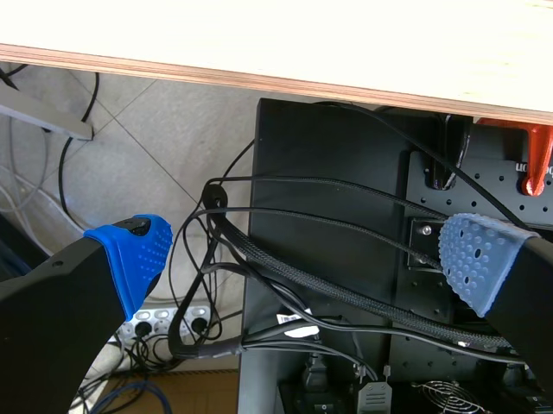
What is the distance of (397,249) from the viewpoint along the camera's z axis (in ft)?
1.214

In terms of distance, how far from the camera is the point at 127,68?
107 millimetres

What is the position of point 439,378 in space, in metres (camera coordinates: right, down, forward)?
(0.183, 0.188, 0.384)

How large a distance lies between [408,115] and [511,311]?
12.65 inches

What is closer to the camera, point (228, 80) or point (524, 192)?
point (228, 80)

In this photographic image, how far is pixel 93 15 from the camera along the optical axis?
0.095 m

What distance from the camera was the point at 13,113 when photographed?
51.0cm

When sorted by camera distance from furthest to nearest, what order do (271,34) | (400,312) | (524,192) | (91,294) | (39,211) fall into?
1. (39,211)
2. (524,192)
3. (400,312)
4. (271,34)
5. (91,294)

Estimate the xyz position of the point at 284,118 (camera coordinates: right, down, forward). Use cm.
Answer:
(0.6, -9.6, 34.3)

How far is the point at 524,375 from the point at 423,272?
16.6 cm

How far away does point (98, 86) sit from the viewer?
0.772m

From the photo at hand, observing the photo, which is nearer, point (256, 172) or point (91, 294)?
point (91, 294)

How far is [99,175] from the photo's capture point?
79.2 centimetres

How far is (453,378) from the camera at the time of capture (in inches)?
15.24

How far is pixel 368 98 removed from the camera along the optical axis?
0.122 meters

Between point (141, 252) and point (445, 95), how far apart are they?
0.110m

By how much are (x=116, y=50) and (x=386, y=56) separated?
8.3 centimetres

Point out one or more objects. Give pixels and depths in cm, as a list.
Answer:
- black cabinet (337, 250): 36.3 cm
